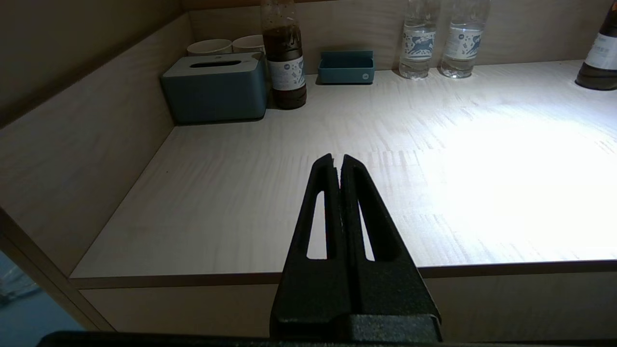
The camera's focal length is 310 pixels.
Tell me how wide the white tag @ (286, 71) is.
roughly 59 millimetres
